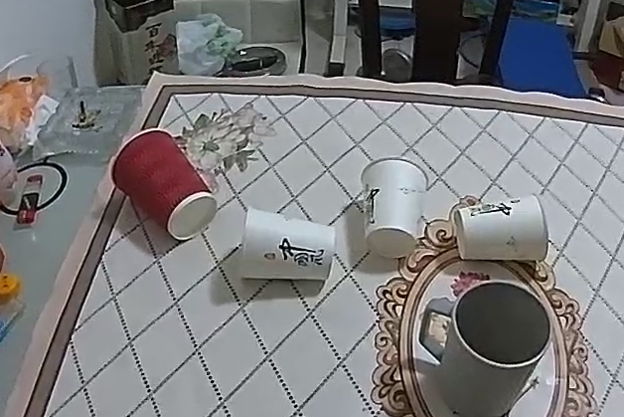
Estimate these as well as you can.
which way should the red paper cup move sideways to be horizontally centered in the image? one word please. right
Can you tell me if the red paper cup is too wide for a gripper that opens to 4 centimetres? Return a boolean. true
